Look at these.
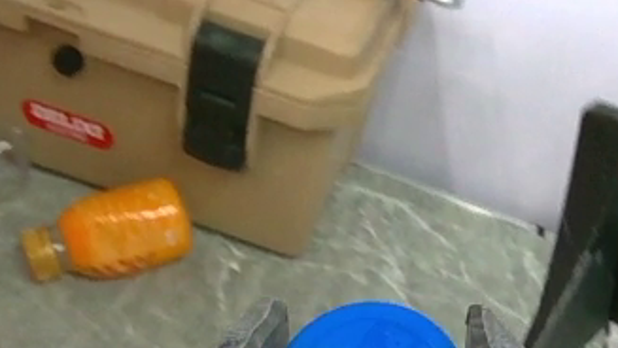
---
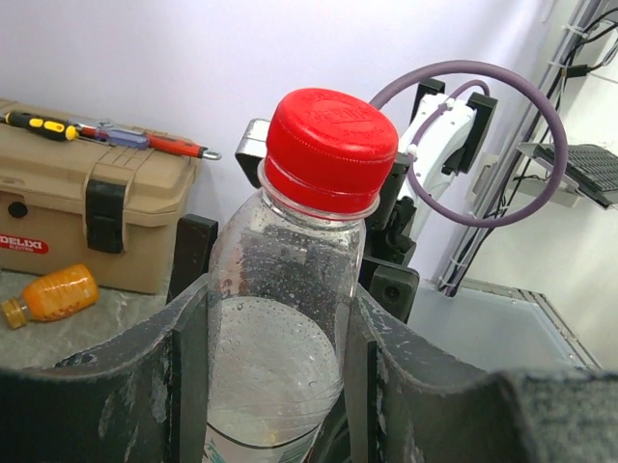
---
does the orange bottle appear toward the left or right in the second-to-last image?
Left.
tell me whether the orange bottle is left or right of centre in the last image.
Left.
